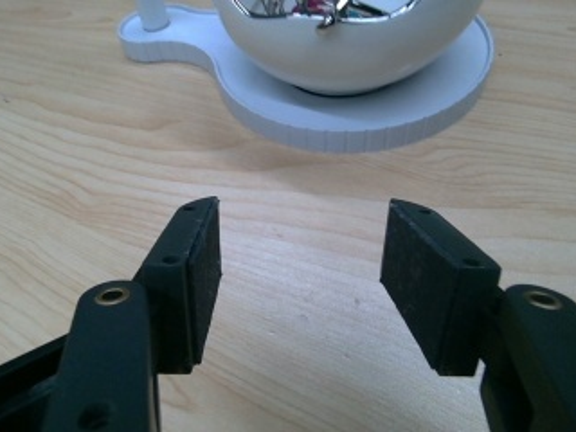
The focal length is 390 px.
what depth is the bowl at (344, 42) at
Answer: ~160 mm
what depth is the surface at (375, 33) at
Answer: ~157 mm
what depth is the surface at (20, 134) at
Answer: ~246 mm
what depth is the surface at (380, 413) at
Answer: ~135 mm
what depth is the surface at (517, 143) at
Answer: ~202 mm
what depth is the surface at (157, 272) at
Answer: ~72 mm
